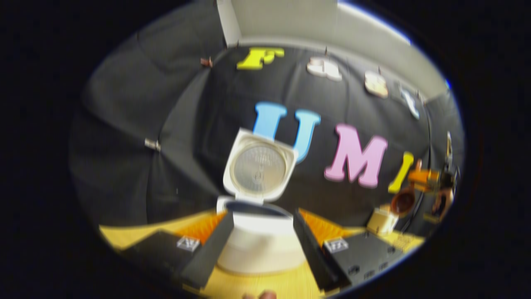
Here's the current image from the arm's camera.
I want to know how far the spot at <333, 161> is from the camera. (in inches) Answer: About 22.7 inches.
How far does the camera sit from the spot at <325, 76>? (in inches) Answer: About 24.9 inches.
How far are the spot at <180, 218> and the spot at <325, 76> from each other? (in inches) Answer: About 51.8 inches.
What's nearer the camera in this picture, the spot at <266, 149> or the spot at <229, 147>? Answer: The spot at <266, 149>.
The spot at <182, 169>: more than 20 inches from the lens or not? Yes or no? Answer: Yes.
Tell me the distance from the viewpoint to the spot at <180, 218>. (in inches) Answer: About 22.5 inches.
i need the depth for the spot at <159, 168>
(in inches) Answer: About 21.9 inches.
